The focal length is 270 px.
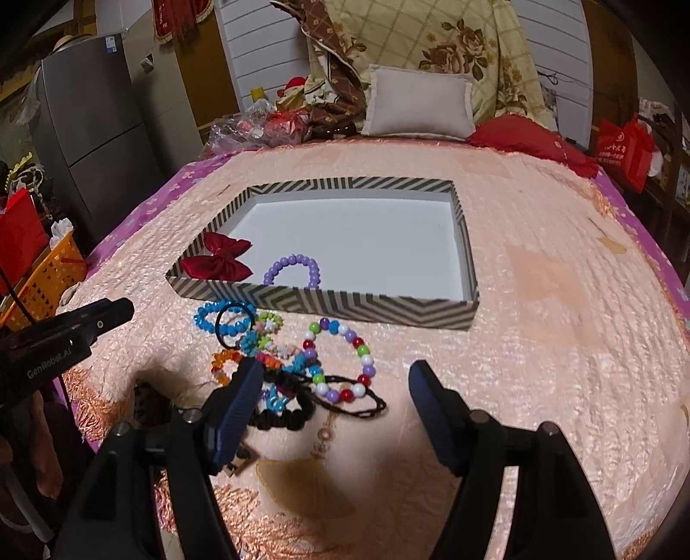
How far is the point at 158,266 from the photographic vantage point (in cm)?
36.8

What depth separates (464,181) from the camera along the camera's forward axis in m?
0.399

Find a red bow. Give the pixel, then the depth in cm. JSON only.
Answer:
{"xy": [218, 259], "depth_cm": 29.8}

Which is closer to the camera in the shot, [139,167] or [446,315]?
[446,315]

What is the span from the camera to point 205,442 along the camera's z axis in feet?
0.213

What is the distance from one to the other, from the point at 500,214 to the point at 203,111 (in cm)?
156.7

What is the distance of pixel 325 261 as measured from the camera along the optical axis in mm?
291

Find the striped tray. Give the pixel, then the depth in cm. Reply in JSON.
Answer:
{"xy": [328, 304], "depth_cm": 22.0}

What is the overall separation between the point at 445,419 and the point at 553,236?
35.5cm

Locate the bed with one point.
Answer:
[561, 267]

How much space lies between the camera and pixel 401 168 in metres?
0.463

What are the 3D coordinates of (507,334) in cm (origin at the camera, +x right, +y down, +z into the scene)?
(15.1, 3.5, 19.1)

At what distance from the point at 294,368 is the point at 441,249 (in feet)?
0.662

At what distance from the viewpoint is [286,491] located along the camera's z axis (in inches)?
5.45

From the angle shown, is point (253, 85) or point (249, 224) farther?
point (253, 85)

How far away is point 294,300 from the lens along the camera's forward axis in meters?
0.230

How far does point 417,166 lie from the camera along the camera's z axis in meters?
0.462

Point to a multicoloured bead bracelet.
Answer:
[345,360]

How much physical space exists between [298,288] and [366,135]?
852 mm

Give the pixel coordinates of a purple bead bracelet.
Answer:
(293,269)

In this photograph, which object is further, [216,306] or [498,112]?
[498,112]

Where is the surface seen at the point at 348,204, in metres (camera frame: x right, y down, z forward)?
(0.022, -0.131, 0.371)
